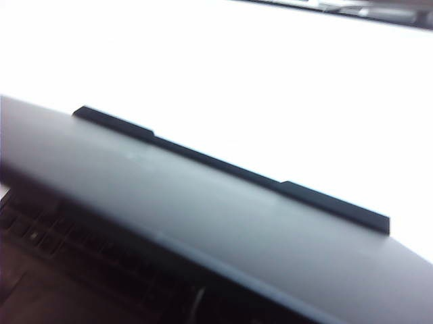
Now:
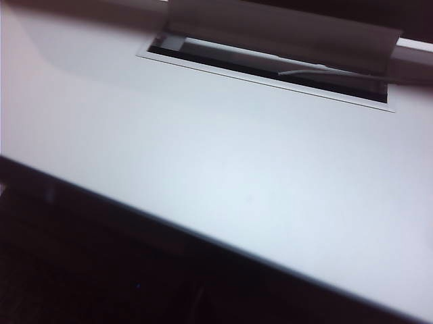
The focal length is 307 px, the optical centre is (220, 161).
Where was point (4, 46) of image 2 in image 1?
out of view
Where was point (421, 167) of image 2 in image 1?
out of view
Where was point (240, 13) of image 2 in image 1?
out of view
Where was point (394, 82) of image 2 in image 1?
out of view
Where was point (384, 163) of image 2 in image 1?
out of view
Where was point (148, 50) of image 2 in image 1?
out of view
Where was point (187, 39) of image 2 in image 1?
out of view
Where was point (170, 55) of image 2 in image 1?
out of view
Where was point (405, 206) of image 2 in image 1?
out of view
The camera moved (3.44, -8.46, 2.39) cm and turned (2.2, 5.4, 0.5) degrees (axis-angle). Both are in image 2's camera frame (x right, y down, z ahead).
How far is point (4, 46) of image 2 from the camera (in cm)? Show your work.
Same point in image 1: out of view, so can't triangulate
Depth ≈ 50.6 cm
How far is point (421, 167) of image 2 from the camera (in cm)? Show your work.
Same point in image 1: out of view, so can't triangulate
Depth ≈ 38.8 cm
